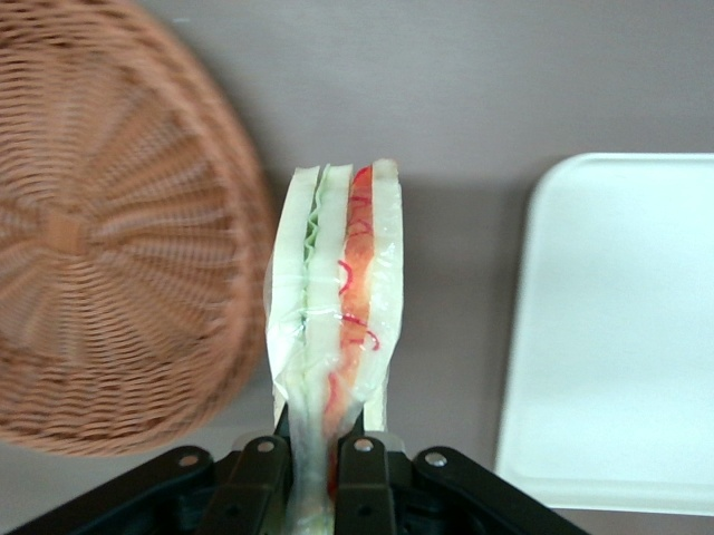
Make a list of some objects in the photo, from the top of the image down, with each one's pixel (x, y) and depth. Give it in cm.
brown wicker basket: [137, 221]; 27.5 cm
white plastic tray: [609, 399]; 31.3 cm

